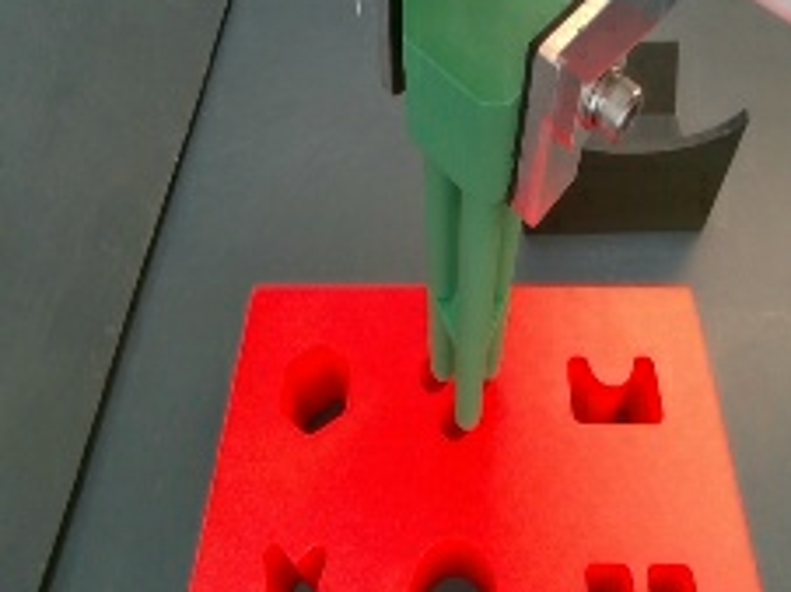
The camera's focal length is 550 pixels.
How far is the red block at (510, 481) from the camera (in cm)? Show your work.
Real size ~ 22.6 cm
Edges: (215, 481), (733, 481)
Size in pixels = 733 - 215 = 518 px
Depth = focal length * real size / size in pixels = 550 * 22.6 / 518 = 24.0 cm
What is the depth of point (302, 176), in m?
0.391
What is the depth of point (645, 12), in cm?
9.8
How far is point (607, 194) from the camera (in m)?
0.337
